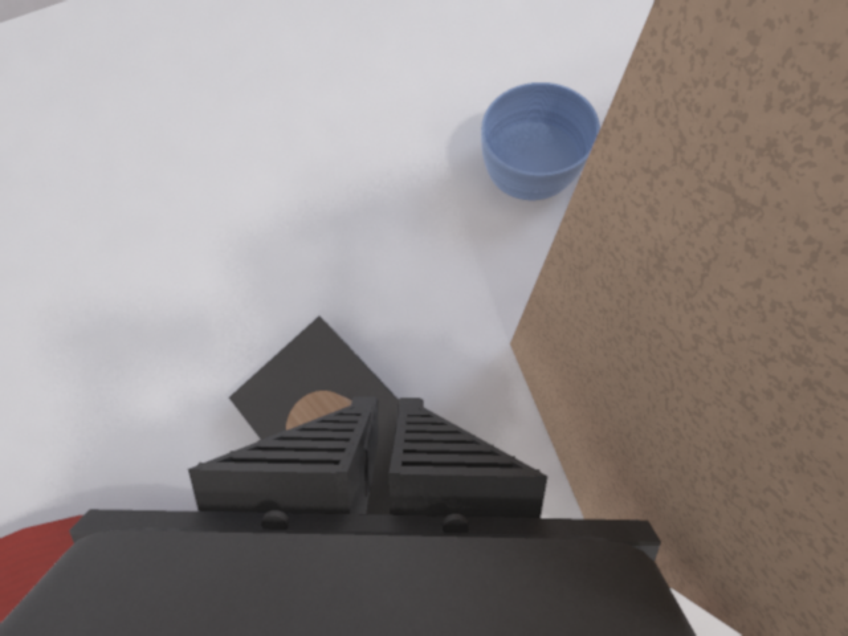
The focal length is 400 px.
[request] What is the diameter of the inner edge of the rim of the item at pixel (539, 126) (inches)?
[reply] 2.0in
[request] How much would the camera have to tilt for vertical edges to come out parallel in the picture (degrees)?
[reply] 71 deg
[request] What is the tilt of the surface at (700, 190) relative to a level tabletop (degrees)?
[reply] 90 deg
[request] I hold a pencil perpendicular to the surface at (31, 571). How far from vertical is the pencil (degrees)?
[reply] 11 deg
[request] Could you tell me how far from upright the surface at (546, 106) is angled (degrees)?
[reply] 8 deg
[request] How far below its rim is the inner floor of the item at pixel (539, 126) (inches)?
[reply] 0.8in
